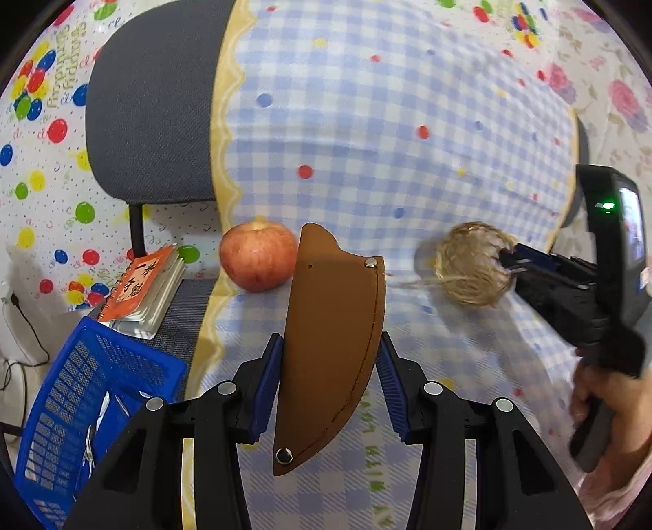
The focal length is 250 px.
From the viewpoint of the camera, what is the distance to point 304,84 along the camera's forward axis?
0.181 m

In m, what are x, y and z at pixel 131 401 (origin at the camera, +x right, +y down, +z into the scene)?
(-0.154, 0.097, 0.133)

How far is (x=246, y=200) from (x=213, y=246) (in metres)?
0.211

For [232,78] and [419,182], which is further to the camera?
[419,182]

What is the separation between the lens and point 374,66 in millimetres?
175

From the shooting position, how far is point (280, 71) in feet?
0.561

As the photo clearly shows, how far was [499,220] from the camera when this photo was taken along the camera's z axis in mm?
309

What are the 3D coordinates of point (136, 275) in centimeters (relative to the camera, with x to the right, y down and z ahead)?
(-20.8, -0.2, 21.5)

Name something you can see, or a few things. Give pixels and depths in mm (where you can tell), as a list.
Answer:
- pink sleeve [612,496]
- brown sheath [332,346]: 110 mm

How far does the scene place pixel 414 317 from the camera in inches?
9.21

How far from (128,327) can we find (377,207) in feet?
0.934

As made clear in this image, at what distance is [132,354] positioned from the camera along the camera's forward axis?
122 mm

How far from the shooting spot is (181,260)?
251mm

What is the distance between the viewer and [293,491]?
0.381 ft

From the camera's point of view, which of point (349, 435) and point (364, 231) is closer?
point (349, 435)

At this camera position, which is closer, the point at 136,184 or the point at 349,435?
the point at 349,435

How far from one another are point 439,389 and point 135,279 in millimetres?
278

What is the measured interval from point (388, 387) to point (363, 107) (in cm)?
23.0
